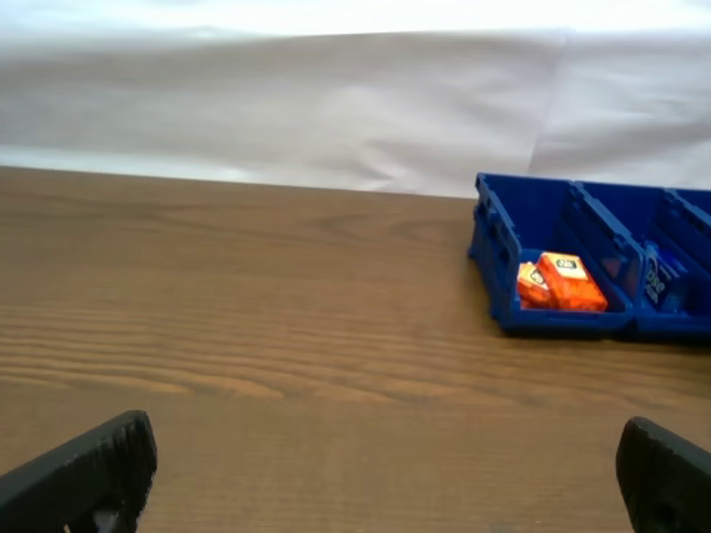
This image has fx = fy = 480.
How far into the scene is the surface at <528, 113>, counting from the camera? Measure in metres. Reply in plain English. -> The surface at <528, 113> sits about 0.537 m away.
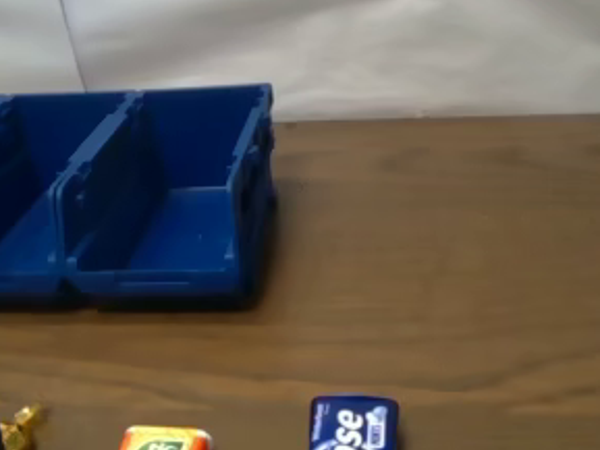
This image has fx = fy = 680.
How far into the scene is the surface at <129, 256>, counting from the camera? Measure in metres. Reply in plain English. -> The surface at <129, 256> sits about 0.439 m away.
